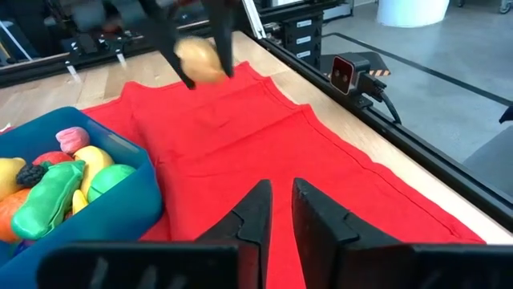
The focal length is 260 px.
**Looking at the wrist feed, should the fingers be moved up or down to point at the knobbly green vegetable at x=38, y=217?**
Down, toward the knobbly green vegetable at x=38, y=217.

**How far forward must the end effector still travel before its fingertips draw level with the small dark bumpy berry?**
Something like 0.121 meters.

**The knobbly green vegetable at x=38, y=217 — left of the gripper or not?**
yes

**Operator question: is the small dark bumpy berry on the right of the gripper?**
no

**What forward advance puts the fingertips level with the knobbly green vegetable at x=38, y=217?**
Looks like 0.069 meters.

